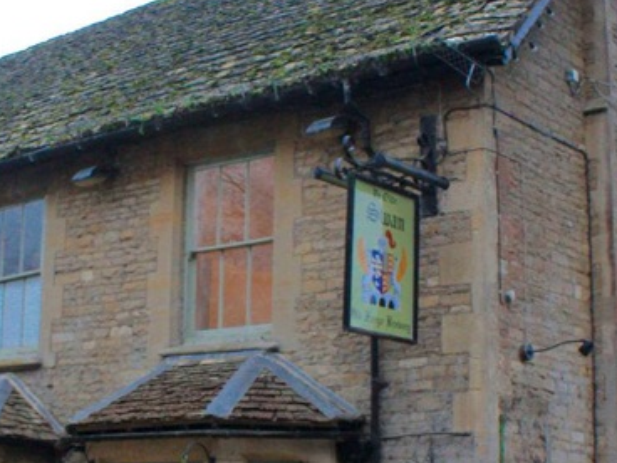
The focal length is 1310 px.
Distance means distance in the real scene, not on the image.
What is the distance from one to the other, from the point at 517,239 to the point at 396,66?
78.3 inches

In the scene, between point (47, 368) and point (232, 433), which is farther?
point (47, 368)

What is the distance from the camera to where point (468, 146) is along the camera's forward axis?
12.3 m

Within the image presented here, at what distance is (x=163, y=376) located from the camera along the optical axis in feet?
44.0

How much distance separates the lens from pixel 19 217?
53.0ft

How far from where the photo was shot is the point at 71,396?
14728 millimetres

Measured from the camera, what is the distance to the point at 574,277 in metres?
13.5

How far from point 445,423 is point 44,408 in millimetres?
5289

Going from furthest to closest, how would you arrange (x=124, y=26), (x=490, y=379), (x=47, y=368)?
(x=124, y=26), (x=47, y=368), (x=490, y=379)

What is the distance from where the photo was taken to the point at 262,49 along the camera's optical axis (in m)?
14.6

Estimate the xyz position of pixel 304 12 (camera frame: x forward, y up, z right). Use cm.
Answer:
(1529, 250, -6)

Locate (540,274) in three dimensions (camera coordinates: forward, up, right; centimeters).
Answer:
(1293, -42, 221)

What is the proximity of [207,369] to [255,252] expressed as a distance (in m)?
1.41

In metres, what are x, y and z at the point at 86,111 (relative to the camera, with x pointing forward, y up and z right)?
(15.80, 1.45, -2.69)

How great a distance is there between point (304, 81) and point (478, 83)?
5.43ft

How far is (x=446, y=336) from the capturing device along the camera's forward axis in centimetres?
1200

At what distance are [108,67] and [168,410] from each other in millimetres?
6386

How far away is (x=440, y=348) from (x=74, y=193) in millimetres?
5458

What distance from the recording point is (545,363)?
1275 centimetres

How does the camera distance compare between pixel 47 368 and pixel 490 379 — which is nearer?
pixel 490 379

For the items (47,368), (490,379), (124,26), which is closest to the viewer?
(490,379)

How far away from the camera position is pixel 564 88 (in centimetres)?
1400

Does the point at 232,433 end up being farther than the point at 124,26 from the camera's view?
No
